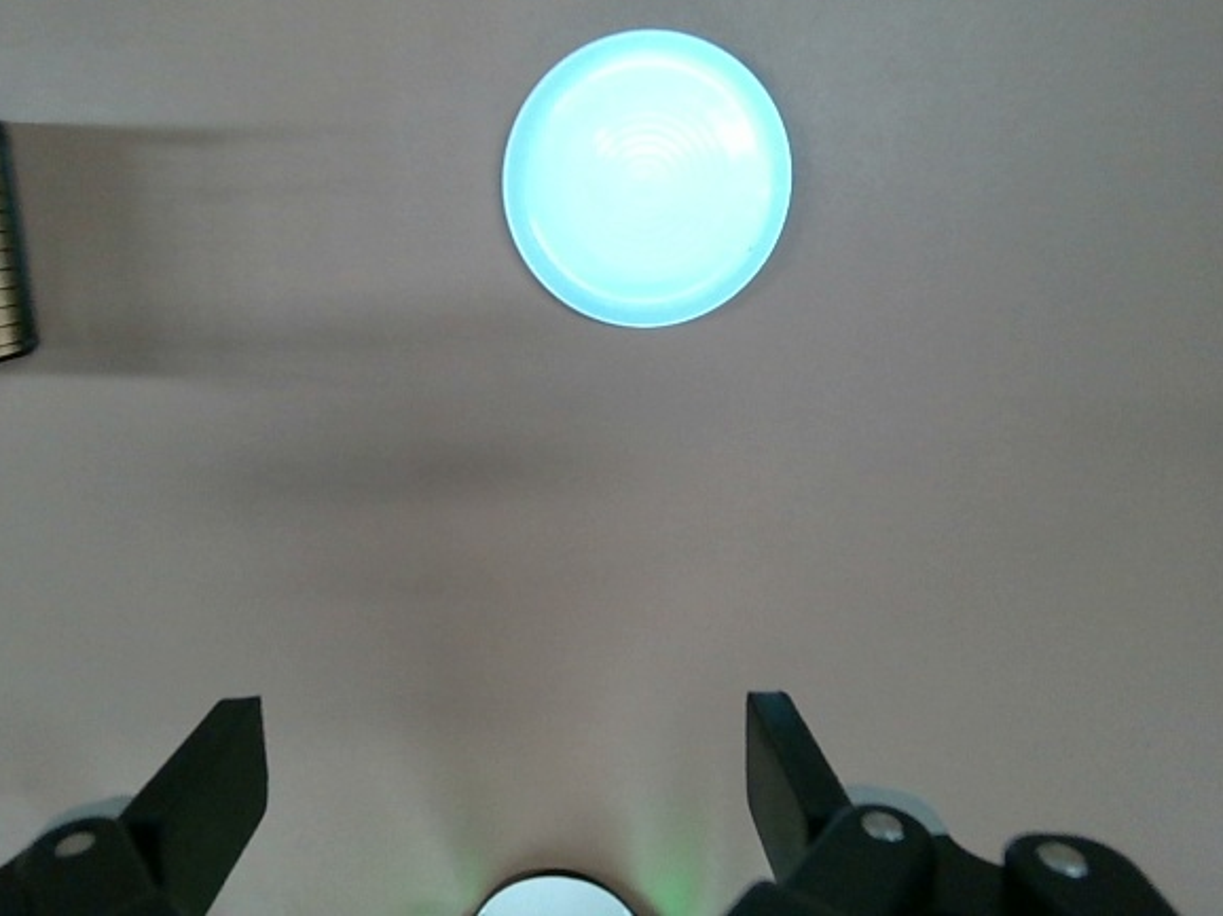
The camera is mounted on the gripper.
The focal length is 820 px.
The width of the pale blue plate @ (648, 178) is 18.9 centimeters.
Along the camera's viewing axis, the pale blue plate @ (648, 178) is 53.7 centimeters out.
